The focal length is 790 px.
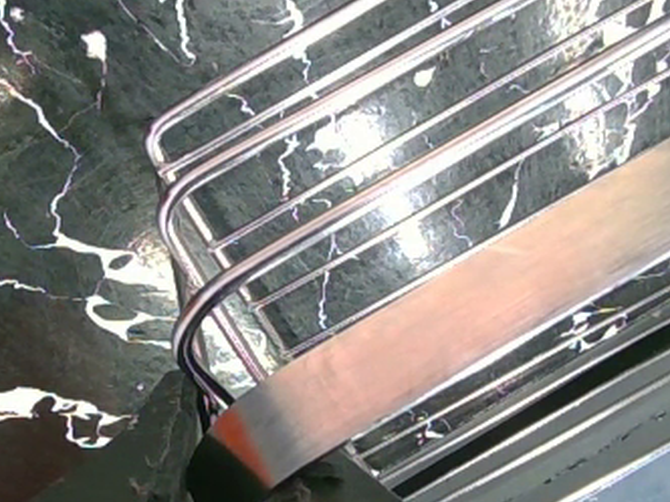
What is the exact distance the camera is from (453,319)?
101 mm

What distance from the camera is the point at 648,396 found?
0.426 metres

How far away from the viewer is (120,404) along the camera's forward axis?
0.255 m

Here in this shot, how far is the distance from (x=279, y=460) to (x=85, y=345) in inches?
5.87

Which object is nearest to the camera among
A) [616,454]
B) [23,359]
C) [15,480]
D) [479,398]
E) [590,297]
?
[590,297]

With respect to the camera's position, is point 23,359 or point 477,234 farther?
point 477,234

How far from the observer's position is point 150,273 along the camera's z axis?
0.223 metres

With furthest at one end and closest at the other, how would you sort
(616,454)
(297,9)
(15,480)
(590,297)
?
(616,454) > (15,480) > (297,9) > (590,297)

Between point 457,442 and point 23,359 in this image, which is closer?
point 23,359

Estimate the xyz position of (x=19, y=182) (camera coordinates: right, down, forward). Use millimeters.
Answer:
(-77, -17, 184)

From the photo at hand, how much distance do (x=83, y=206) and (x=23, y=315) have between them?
0.040m

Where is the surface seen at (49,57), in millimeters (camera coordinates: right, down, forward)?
(-63, -42, 168)

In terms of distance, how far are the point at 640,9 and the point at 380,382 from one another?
7.18 inches

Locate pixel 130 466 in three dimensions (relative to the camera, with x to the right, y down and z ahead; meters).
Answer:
(-0.025, 0.026, 0.091)

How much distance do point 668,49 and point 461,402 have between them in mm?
167

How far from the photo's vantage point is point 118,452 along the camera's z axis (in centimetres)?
9.6

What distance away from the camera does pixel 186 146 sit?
199 mm

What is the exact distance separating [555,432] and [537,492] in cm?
6.2

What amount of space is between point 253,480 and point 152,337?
149 mm

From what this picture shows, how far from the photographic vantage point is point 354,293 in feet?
0.886

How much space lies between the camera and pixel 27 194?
18.7cm

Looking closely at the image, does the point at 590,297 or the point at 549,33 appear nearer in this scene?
the point at 590,297

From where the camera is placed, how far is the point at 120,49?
6.85 inches
